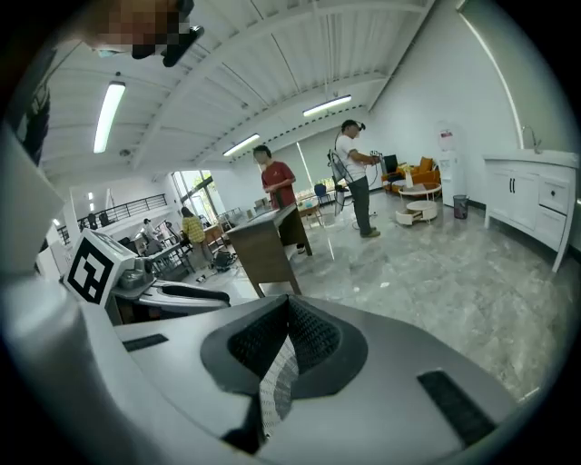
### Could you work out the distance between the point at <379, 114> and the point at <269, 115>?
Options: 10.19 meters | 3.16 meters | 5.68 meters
3.16 meters

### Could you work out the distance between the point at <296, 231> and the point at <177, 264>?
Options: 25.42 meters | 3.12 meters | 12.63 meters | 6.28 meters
3.12 meters

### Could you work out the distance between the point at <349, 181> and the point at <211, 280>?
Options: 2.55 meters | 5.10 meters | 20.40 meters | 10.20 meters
2.55 meters

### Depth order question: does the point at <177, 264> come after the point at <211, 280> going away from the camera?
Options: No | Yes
Yes

